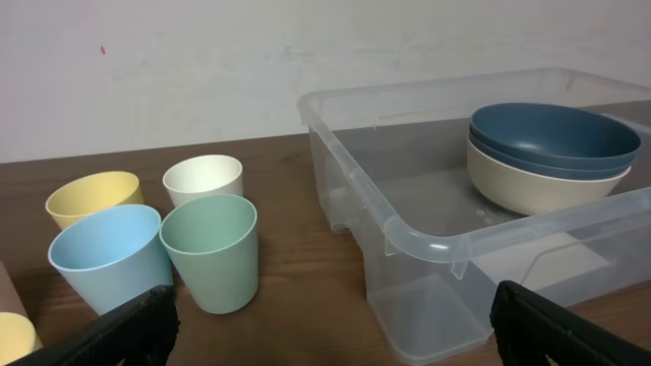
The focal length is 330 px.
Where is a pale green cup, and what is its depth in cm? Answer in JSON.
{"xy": [209, 233], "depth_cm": 31.0}
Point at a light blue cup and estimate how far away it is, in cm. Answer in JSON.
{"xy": [116, 272], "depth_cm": 23.6}
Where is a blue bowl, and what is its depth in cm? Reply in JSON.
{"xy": [550, 135], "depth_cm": 42.2}
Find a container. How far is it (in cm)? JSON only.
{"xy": [444, 243], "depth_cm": 16.3}
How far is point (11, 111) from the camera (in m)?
0.521
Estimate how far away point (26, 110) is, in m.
0.523
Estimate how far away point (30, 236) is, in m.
0.387
